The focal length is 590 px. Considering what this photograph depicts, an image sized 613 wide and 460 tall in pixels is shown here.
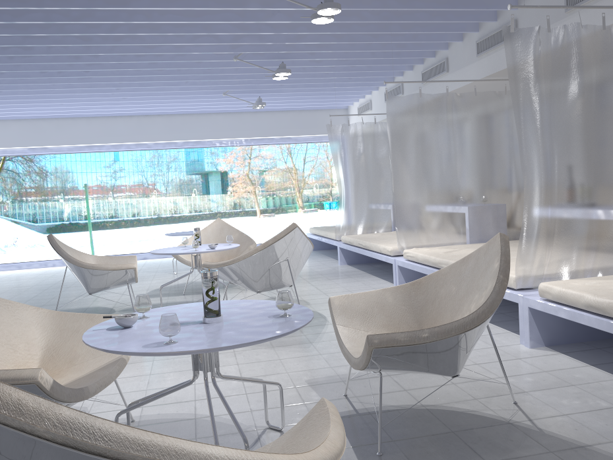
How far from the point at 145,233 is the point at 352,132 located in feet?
18.6

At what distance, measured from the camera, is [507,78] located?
5858 mm

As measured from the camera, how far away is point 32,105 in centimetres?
854

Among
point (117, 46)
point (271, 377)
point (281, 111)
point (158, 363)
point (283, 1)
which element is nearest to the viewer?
point (271, 377)

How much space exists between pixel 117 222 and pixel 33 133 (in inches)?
102

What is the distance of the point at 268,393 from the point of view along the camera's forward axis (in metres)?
2.92

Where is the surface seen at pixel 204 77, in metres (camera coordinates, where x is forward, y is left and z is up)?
(7.29, 1.26, 1.90)

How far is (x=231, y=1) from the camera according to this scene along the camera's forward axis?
4575 mm

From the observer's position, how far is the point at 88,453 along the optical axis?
0.79 metres

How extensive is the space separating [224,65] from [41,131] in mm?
4494

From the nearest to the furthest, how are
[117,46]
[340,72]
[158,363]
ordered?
[158,363] < [117,46] < [340,72]

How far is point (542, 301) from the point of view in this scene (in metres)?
3.23

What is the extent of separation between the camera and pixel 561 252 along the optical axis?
137 inches

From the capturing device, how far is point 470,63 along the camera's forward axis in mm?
5945

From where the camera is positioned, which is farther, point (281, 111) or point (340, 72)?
point (281, 111)

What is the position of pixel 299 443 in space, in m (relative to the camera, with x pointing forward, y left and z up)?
(1.34, 0.01, -0.49)

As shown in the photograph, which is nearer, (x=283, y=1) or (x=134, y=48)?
(x=283, y=1)

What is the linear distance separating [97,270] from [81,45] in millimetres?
2304

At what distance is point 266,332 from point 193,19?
3.71 metres

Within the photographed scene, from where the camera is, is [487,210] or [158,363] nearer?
[158,363]

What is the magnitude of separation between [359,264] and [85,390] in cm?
568

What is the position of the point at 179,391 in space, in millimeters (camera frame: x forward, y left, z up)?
(3035, 655, -833)

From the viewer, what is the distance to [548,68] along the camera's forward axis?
3.40 metres
